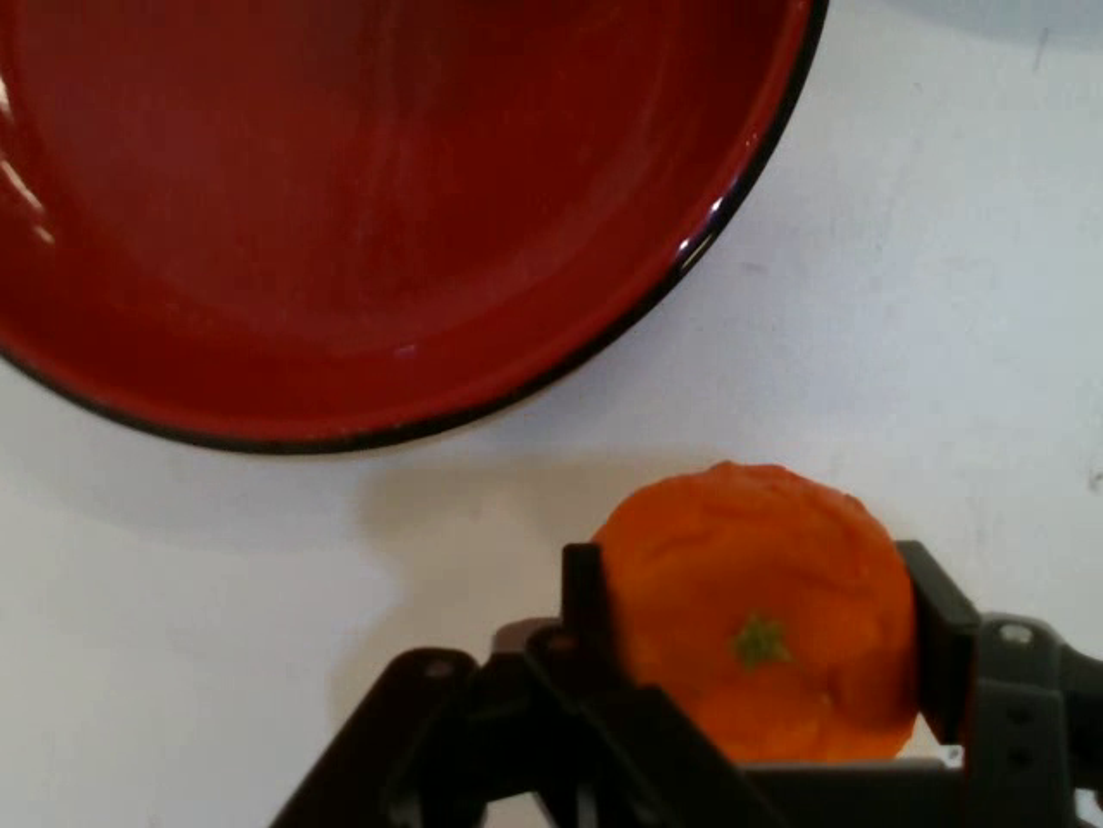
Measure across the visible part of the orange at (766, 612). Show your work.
Physical span ≈ 4.3 cm
Opposite edges: (613, 624), (912, 602)
Span in the image = √((912 - 613)² + (624 - 602)²) = 300 px
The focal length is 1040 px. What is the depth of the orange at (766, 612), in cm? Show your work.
Depth = focal length × physical span / span in the image = 1040 × 4.3 / 300 = 14.9 cm
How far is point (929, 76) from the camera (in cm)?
26.1
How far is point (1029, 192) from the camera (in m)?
0.258
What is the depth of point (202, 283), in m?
0.280
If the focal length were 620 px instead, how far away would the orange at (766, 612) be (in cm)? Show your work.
Depth = focal length × physical span / span in the image = 620 × 4.3 / 300 = 8.9 cm
